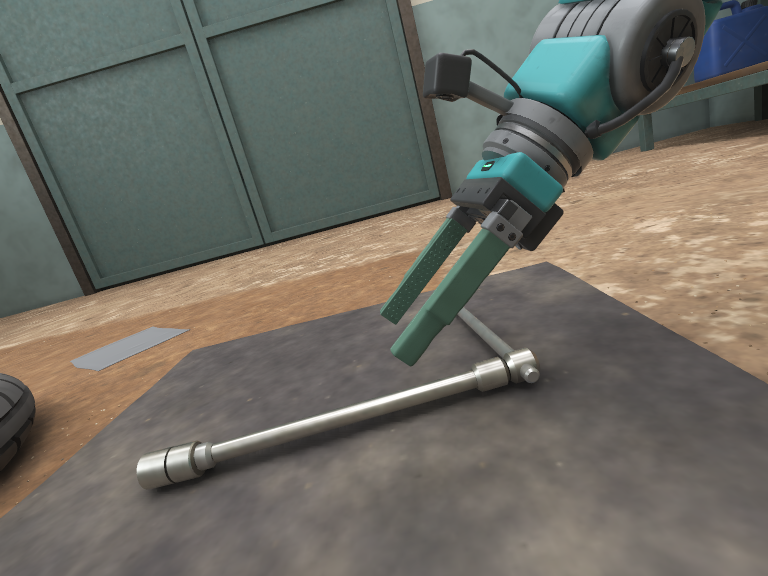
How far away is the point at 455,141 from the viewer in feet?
7.08

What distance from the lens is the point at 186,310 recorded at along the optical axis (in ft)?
3.40

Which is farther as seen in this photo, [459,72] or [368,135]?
[368,135]

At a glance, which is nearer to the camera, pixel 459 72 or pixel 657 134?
pixel 459 72

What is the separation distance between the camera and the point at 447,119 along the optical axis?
213.0 cm

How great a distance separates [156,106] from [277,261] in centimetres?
125.4

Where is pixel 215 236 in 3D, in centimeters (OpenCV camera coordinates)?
(-93.4, -28.5, 223.5)

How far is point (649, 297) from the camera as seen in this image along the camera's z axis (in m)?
0.42

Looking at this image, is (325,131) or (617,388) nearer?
(617,388)

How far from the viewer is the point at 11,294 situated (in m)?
2.31

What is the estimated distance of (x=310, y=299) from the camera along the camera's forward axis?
0.80 meters

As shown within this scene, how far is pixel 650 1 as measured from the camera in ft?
0.73

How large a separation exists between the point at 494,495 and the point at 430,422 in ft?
0.28

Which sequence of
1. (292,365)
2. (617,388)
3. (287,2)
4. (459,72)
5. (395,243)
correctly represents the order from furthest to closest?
(287,2) > (395,243) > (292,365) > (617,388) > (459,72)

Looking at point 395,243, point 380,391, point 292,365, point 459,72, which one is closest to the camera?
point 459,72

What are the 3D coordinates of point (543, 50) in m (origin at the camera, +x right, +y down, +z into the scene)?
(0.106, -0.158, 0.269)

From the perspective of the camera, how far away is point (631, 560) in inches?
6.82

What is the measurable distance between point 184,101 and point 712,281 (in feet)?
7.65

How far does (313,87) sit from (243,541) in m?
2.18

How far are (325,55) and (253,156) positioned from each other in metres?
0.63

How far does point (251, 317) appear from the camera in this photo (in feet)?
2.57

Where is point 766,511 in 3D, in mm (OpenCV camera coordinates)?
(169, 99, 178)

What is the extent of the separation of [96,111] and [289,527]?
2.53 meters
